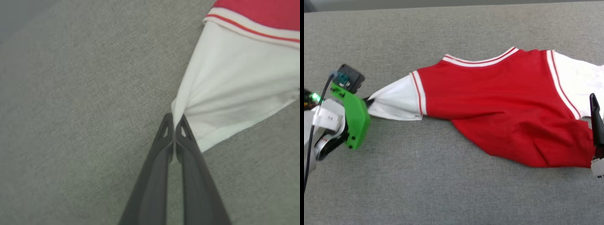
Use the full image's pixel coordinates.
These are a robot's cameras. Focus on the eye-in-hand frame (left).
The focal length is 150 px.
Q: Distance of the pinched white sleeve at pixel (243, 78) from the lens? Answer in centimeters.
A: ~11.2 centimeters
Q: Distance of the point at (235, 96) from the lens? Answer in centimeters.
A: ~11.4 centimeters
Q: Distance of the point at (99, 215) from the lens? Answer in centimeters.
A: ~14.0 centimeters
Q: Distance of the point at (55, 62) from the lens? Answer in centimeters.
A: ~17.7 centimeters
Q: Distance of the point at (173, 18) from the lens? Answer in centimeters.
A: ~14.8 centimeters
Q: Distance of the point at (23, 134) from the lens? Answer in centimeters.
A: ~17.2 centimeters
